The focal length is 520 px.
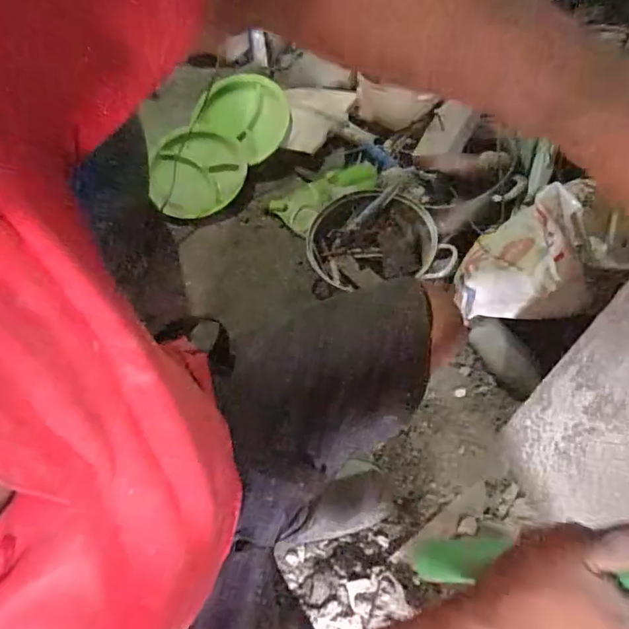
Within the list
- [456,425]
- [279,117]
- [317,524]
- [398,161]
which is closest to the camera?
[317,524]

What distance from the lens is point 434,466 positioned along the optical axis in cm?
81.8

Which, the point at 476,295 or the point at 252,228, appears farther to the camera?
the point at 252,228

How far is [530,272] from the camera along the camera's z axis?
0.763 metres

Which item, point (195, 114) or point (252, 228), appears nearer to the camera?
point (252, 228)

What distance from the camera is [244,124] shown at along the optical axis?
121.7cm

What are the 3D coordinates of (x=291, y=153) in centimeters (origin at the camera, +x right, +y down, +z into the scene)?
(-5.2, -36.9, 118.4)

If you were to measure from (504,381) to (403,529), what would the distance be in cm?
31.1

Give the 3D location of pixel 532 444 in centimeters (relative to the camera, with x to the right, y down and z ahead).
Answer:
(30.7, 18.2, 72.6)

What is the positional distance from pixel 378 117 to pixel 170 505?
107.1cm

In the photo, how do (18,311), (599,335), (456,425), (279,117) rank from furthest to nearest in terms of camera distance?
(279,117), (456,425), (599,335), (18,311)

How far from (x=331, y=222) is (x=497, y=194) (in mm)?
307

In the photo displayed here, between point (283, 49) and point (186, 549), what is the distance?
4.442ft

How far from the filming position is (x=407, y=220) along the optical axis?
0.943 metres

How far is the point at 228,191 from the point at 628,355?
90.9 cm

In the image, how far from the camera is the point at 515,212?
0.953 metres

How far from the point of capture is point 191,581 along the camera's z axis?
0.379m

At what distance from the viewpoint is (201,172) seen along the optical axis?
3.967 ft

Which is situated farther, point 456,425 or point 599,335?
point 456,425

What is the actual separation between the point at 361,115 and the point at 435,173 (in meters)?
0.303

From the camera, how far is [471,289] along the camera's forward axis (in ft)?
2.870

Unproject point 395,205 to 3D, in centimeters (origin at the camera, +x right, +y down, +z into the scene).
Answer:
(14.6, -19.6, 93.4)

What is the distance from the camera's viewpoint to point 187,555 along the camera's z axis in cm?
37.4
